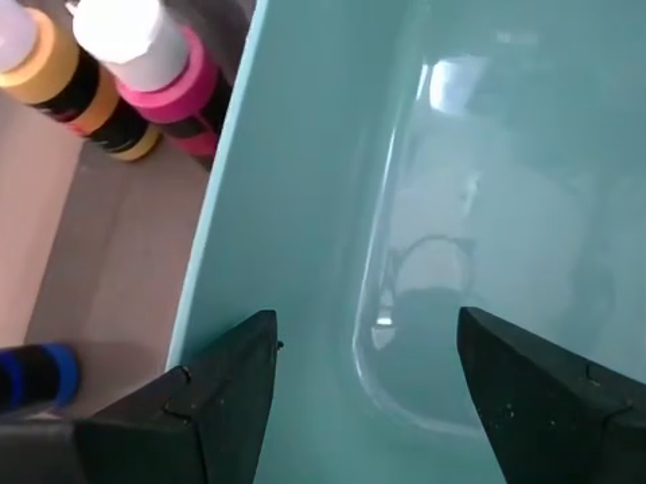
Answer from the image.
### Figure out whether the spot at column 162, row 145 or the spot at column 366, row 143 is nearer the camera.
The spot at column 366, row 143.

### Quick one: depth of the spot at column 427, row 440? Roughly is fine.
About 18 centimetres.

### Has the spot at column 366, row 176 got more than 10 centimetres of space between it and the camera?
Yep.

